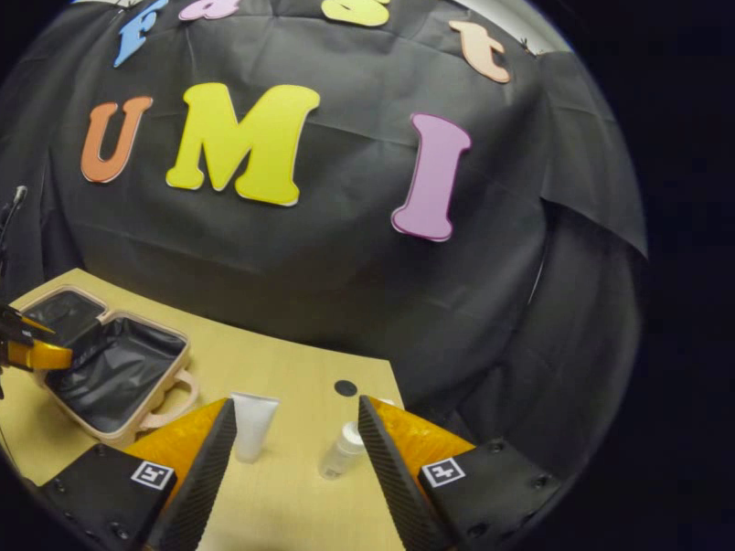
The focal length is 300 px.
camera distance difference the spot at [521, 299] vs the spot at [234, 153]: 24 cm
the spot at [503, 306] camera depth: 83 cm
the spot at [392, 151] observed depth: 64 cm
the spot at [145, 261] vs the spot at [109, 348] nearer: the spot at [109, 348]
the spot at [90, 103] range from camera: 49 cm
